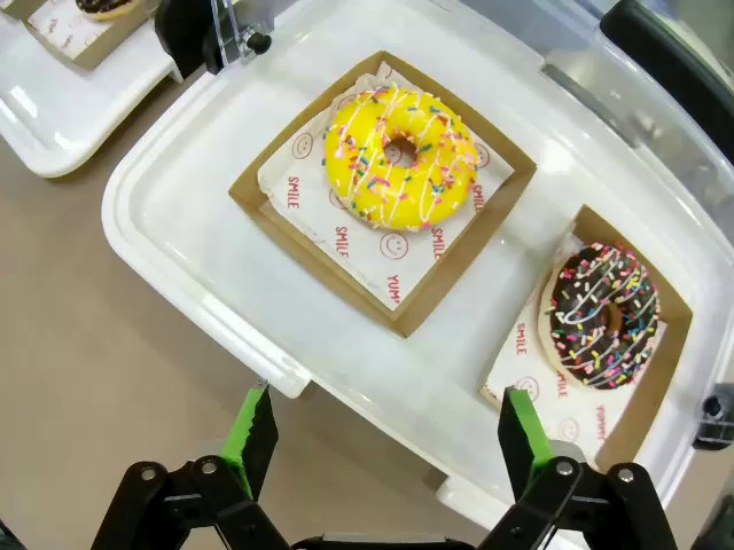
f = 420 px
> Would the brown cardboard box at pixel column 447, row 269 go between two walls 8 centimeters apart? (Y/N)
N.
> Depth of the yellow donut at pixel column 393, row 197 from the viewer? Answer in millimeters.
227 millimeters.
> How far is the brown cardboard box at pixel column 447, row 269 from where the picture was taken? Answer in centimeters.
24.4 centimeters.
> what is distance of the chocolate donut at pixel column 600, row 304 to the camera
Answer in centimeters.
22.4 centimeters.
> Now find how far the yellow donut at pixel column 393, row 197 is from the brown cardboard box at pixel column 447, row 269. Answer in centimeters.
5.4 centimeters.
